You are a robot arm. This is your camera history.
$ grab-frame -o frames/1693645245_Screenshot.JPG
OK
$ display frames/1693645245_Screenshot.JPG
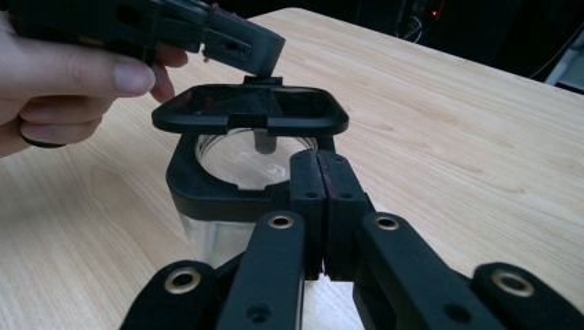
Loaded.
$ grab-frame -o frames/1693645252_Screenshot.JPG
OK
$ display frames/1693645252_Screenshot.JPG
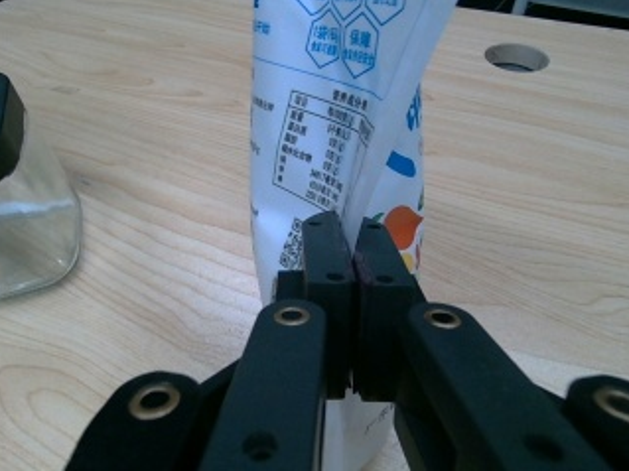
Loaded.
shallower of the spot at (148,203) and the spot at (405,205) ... The spot at (405,205)
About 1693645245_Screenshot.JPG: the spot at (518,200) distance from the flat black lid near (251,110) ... 9 inches
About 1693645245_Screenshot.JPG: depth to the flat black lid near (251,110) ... 5 inches
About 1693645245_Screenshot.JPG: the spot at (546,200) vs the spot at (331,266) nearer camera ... The spot at (331,266)
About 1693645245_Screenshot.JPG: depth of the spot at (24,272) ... 7 inches
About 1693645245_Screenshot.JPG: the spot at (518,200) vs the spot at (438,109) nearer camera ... The spot at (518,200)
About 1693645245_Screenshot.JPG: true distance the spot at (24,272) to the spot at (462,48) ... 67 inches
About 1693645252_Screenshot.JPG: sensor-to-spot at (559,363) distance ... 7 inches
